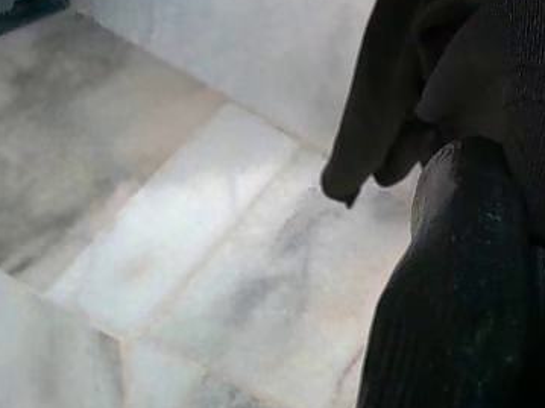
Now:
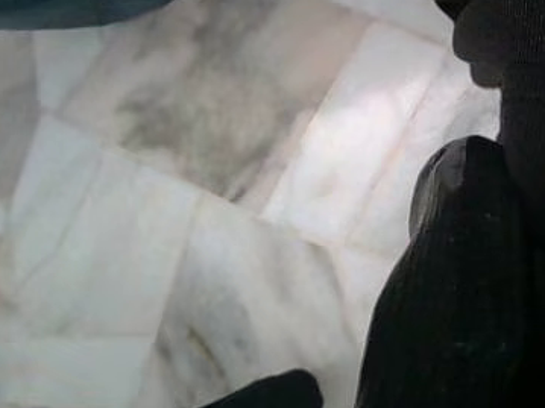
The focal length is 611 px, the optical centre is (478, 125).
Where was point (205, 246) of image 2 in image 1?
out of view
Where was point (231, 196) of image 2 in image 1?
[10, 267]
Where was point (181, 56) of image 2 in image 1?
out of view
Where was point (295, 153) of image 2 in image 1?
[105, 227]
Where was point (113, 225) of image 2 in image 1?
out of view
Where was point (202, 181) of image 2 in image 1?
out of view
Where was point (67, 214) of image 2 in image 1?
out of view
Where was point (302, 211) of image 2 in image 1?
[98, 294]
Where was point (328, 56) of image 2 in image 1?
[170, 129]
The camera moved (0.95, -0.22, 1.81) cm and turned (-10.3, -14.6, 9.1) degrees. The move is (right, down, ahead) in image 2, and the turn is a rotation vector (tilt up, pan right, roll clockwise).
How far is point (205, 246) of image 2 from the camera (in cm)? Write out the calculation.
In image 1: out of view, so can't triangulate
Depth by eye: about 77.9 cm
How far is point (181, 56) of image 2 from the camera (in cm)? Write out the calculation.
In image 1: out of view, so can't triangulate
Depth by eye: about 80.5 cm
